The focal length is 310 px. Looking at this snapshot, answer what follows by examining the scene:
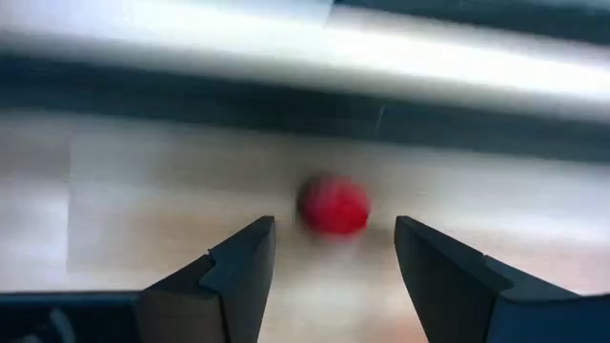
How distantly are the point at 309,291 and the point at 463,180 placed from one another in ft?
0.237

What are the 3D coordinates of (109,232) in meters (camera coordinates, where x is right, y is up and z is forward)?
(-0.069, -0.020, 0.106)

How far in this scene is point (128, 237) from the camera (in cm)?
10.7

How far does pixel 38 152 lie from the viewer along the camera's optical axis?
0.101 meters

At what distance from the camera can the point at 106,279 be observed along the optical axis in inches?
4.26

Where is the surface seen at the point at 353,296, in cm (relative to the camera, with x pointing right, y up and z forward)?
(1.8, -4.7, 11.9)

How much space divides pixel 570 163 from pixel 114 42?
6.77 inches

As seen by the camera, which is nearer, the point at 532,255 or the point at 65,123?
the point at 65,123

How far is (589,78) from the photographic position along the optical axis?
0.381 ft

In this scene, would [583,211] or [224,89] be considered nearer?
[224,89]

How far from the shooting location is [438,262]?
0.077 meters

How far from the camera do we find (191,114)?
4.09 inches

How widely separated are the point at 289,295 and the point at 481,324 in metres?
0.070

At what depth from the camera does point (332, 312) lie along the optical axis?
0.118 meters

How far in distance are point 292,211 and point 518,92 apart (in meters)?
0.096

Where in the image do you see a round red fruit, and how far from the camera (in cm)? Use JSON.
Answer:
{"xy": [334, 204], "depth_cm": 10.7}

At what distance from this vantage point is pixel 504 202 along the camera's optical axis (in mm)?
120
